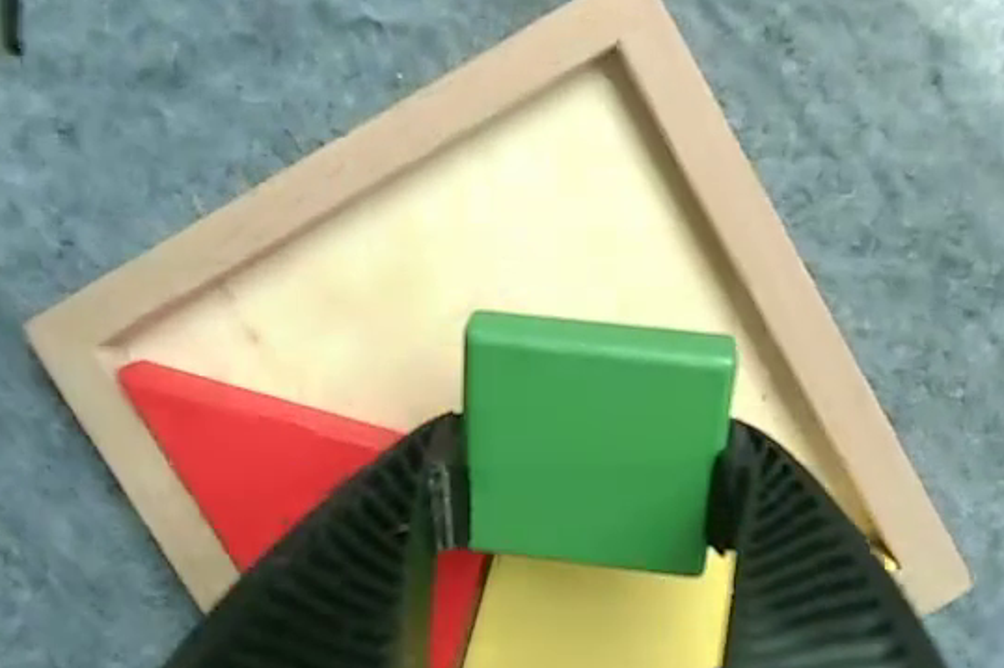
<question>5 cm of clearance, enough for the green square?</question>
<answer>yes</answer>
<question>Work out how far the red triangle is from the camera's viewpoint. In cm, please. Reply in plain English.</question>
<answer>That's 14.4 cm.</answer>
